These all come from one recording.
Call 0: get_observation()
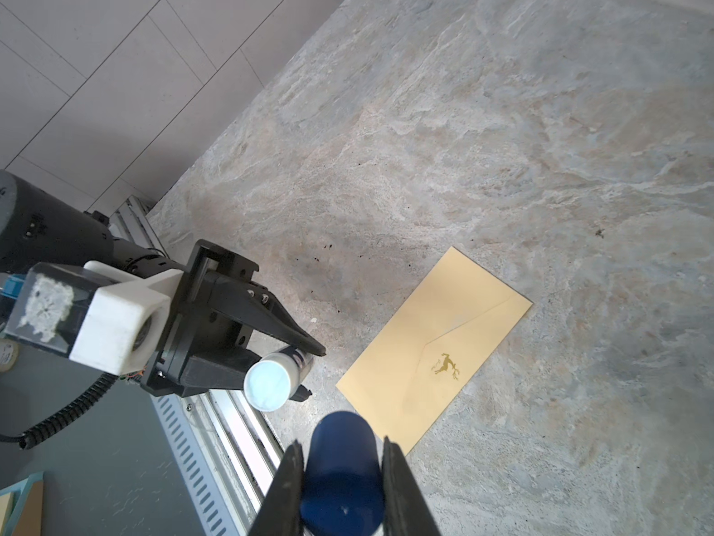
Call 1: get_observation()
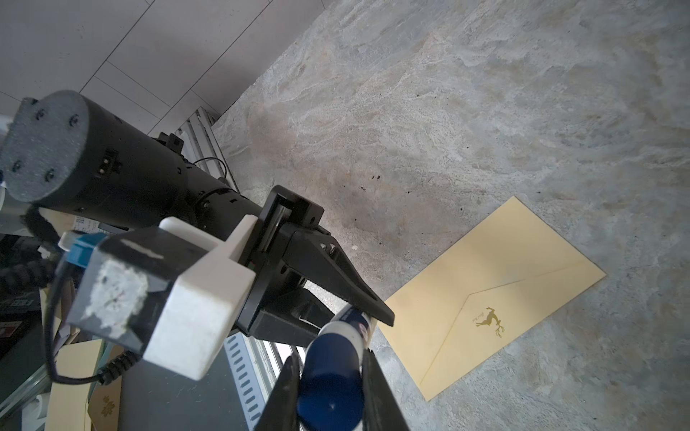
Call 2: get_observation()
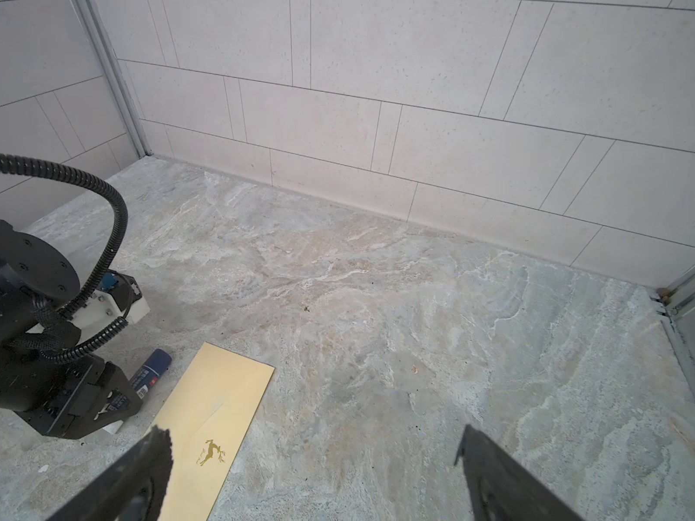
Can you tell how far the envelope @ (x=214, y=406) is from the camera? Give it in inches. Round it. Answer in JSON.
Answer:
{"value_in": 13}
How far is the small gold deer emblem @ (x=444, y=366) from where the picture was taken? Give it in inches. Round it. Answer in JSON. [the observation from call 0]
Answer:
{"value_in": 14}
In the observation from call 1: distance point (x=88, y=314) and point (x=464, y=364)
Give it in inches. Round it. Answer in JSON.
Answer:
{"value_in": 13}
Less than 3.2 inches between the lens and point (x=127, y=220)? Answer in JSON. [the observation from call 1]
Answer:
{"value": false}
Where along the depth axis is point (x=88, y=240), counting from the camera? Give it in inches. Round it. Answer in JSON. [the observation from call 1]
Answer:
{"value_in": 4}
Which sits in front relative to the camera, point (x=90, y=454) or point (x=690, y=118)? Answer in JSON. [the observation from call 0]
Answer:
{"value": "point (x=690, y=118)"}
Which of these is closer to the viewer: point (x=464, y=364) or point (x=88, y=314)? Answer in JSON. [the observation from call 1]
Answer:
{"value": "point (x=88, y=314)"}
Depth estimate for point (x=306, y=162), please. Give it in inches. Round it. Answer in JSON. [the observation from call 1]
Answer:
{"value_in": 17}
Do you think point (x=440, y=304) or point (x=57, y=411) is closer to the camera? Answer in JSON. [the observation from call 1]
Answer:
{"value": "point (x=440, y=304)"}
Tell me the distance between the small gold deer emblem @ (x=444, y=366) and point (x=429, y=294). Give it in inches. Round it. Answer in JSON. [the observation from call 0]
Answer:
{"value_in": 3}
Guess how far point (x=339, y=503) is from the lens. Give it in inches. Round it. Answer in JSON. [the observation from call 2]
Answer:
{"value_in": 11}
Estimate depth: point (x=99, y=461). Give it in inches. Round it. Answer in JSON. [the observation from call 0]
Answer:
{"value_in": 17}
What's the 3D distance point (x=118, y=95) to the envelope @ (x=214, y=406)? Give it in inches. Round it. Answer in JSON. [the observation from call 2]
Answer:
{"value_in": 30}
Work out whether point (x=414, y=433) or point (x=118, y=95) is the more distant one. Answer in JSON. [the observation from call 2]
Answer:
{"value": "point (x=118, y=95)"}
